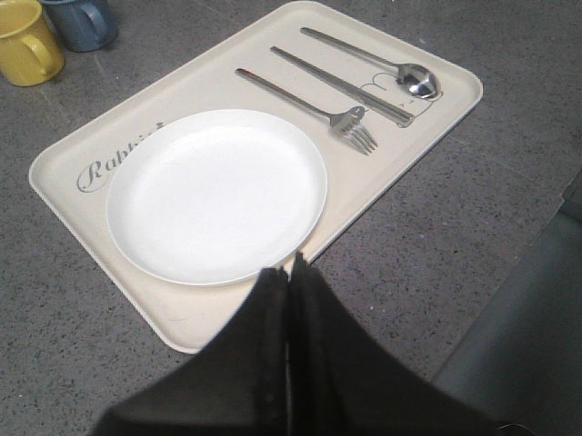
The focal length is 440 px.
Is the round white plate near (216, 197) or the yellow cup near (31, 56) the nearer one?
round white plate
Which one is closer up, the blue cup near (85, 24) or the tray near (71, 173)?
tray
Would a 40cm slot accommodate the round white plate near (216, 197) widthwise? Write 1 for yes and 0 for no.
1
